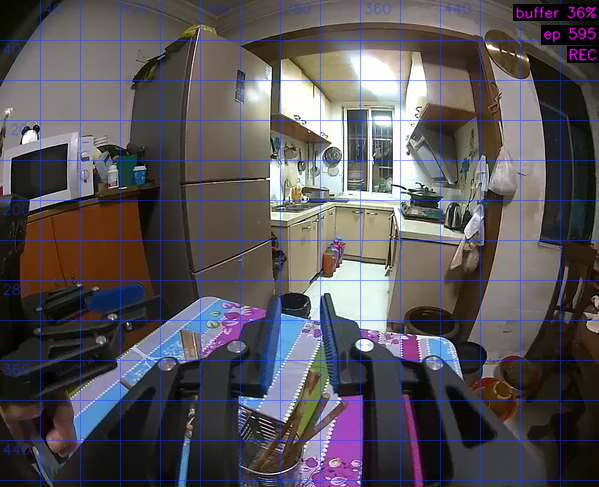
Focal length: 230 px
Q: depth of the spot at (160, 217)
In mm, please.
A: 872
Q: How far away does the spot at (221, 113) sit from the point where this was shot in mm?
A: 803
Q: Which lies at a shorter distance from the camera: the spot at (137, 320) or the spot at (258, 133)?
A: spot at (137, 320)
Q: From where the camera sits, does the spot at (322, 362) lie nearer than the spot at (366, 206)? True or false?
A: True
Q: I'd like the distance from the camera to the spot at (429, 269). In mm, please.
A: 1380
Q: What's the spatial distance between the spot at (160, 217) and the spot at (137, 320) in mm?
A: 927
